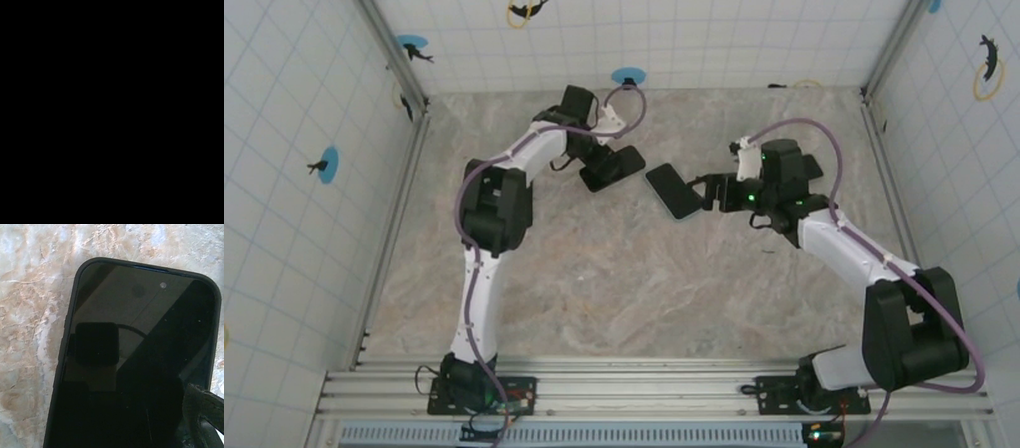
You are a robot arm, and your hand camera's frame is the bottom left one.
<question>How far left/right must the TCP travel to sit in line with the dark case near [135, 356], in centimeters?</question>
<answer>right: 2.5 cm</answer>
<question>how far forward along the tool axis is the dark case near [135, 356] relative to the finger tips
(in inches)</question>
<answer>approximately 0.5 in</answer>
